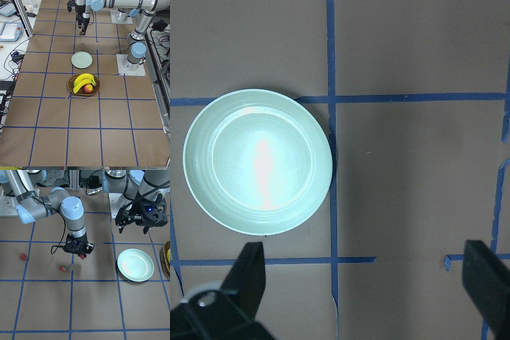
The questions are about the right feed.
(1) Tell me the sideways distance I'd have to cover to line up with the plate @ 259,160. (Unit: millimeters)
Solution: 129 millimeters left
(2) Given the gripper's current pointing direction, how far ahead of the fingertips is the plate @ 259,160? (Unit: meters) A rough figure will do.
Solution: 0.30 meters
